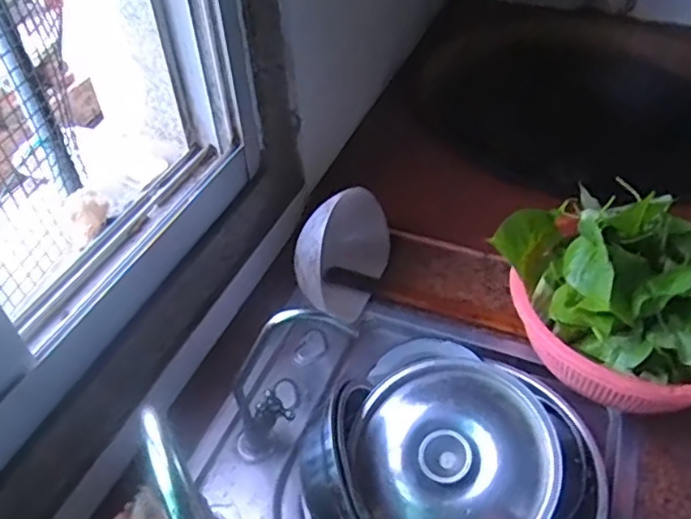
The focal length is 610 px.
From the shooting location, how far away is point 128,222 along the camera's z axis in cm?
66.6

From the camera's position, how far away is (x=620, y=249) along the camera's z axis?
2.033ft

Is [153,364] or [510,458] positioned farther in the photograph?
[153,364]

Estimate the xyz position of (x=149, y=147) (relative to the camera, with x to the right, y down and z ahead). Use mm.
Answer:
(-262, -149, 811)

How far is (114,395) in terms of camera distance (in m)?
0.589

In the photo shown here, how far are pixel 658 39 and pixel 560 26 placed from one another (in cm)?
18.8

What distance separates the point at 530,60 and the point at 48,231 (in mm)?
1029

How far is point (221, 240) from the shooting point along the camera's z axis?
72.2 centimetres

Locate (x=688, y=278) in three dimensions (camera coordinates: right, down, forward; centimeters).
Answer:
(31.7, 1.8, 56.1)

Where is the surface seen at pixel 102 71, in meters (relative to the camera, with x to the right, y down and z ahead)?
(-0.316, -0.244, 0.788)

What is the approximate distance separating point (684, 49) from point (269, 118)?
2.898 ft

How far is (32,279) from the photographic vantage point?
0.632 m

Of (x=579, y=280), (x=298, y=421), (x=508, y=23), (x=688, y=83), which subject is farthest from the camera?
(x=508, y=23)

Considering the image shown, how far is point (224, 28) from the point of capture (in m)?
0.631

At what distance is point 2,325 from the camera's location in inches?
18.25

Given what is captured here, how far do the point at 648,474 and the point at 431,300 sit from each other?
301 mm

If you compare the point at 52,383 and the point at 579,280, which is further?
the point at 579,280

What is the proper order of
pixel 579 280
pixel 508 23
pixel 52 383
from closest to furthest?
pixel 52 383
pixel 579 280
pixel 508 23

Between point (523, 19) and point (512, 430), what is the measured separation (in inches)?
39.61

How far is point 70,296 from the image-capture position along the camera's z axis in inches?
23.61

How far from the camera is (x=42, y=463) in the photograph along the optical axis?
526 mm

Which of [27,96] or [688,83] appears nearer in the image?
[27,96]

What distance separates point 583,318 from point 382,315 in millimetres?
263
